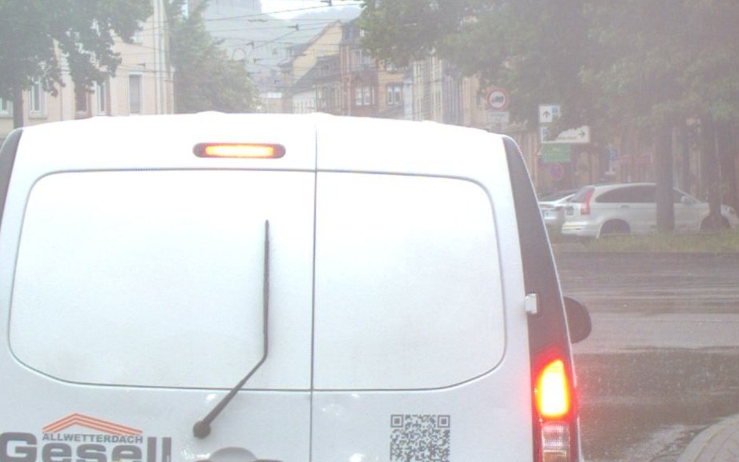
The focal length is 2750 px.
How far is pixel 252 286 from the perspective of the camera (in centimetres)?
688

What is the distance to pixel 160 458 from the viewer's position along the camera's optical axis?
6.83 m

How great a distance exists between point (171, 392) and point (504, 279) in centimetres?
88

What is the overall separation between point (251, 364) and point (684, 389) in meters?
1.11

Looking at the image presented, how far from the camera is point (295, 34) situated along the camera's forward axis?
6.88 meters

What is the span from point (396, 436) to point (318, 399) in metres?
0.21

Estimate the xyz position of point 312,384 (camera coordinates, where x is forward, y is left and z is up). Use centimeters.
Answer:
(682, 14, -38)

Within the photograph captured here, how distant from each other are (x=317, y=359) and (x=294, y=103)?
64 centimetres

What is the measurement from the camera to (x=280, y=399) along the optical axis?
6847 mm

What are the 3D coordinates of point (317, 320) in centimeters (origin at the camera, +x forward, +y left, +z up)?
(686, 13, -22)

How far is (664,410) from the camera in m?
6.88

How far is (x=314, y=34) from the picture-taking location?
22.5 ft

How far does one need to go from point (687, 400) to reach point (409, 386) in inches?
27.8

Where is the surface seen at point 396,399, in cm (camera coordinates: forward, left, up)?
(684, -7, -42)

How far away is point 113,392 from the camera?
6.86 metres

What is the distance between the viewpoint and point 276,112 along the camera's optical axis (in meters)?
6.89

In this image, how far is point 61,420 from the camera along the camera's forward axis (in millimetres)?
6903
